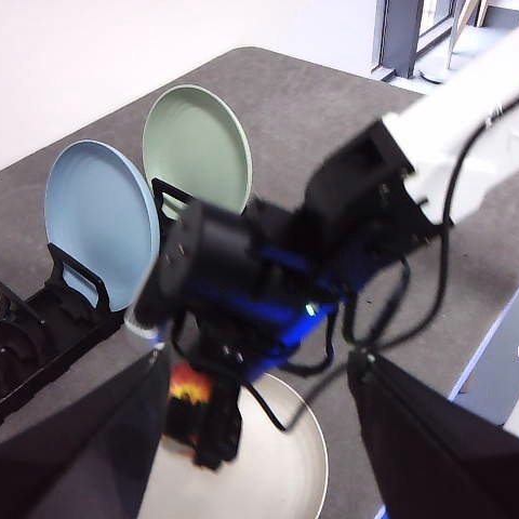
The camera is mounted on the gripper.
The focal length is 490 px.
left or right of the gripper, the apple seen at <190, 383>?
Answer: Left
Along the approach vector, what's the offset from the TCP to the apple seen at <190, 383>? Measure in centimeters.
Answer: 18.1 centimeters
